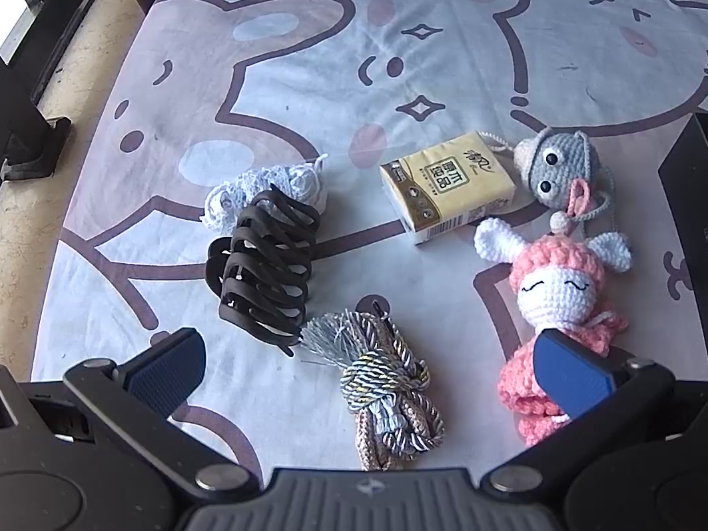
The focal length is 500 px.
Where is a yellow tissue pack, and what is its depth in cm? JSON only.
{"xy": [448, 188], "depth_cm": 31.4}
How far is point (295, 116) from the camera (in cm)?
39.1
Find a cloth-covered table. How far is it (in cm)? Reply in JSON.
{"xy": [435, 44], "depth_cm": 42.5}
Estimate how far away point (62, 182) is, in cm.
45.7
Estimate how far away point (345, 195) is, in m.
0.347
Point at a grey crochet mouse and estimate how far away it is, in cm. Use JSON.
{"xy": [561, 166], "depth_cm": 29.7}
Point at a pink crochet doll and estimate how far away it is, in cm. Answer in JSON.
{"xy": [561, 304], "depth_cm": 25.3}
